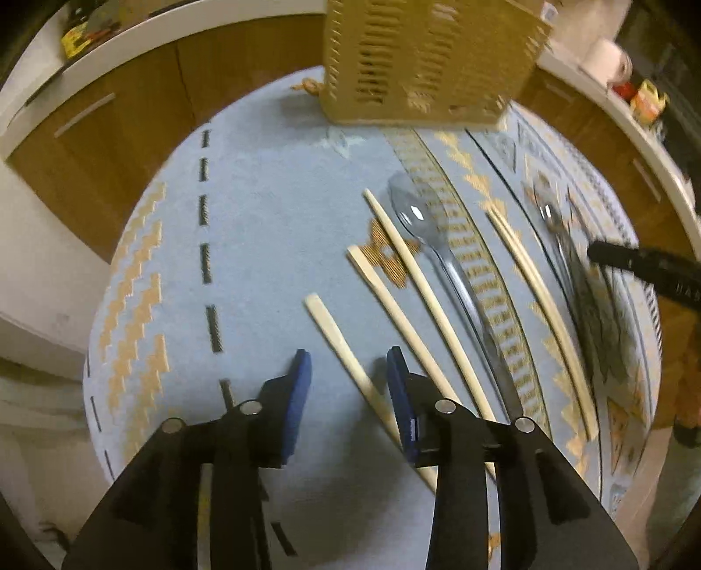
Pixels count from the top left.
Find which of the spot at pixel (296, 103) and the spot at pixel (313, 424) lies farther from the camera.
the spot at pixel (296, 103)

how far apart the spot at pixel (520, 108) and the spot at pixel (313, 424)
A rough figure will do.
approximately 42 centimeters

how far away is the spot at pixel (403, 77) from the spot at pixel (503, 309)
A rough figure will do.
approximately 18 centimeters

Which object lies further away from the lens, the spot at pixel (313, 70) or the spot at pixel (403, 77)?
the spot at pixel (313, 70)

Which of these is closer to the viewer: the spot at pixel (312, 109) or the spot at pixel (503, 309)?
the spot at pixel (503, 309)

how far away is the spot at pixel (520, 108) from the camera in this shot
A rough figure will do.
approximately 25 centimeters

